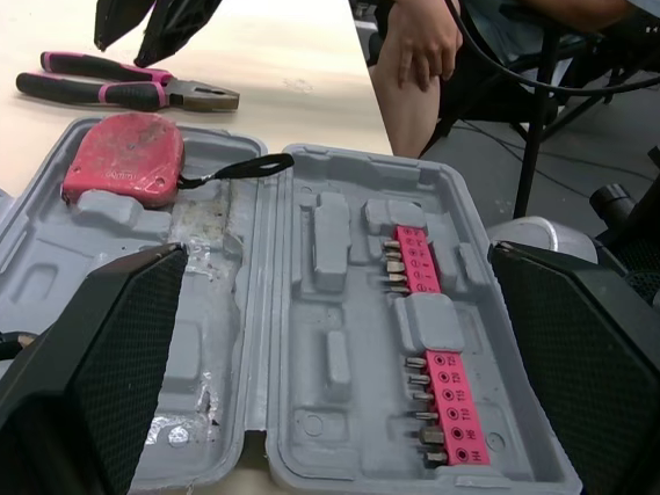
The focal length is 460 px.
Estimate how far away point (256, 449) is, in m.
0.173
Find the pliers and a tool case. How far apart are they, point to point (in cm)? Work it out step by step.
Pliers: at (151, 89), depth: about 32.7 cm
Tool case: at (294, 341), depth: about 19.7 cm
Gap in the image plane: about 17.8 cm
Depth gap = 32.7 - 19.7 = 13.0 cm
Straight-line distance = sqrt(gap in the image plane^2 + depth gap^2) = sqrt(17.8^2 + 13.0^2) = 22.0 cm
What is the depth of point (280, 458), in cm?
15.8
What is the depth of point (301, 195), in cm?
26.8
